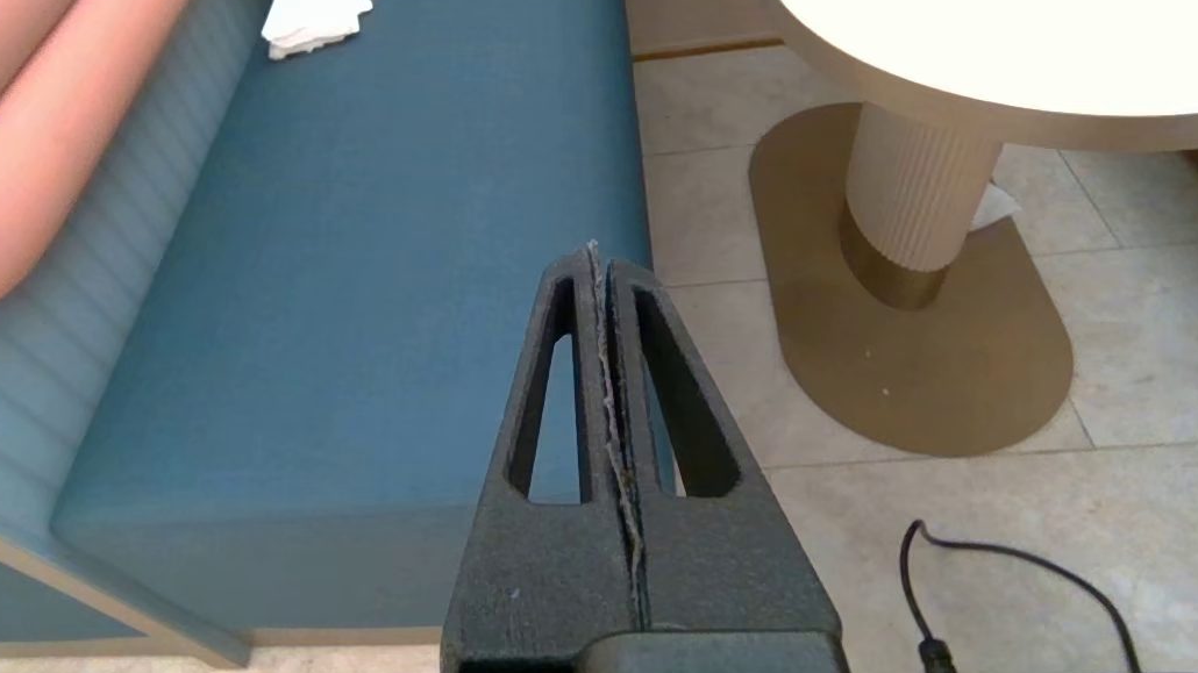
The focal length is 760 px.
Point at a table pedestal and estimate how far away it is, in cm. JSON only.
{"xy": [924, 338], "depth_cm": 110.8}
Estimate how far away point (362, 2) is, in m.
1.056
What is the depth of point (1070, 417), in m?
1.010
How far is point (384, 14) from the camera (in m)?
1.036
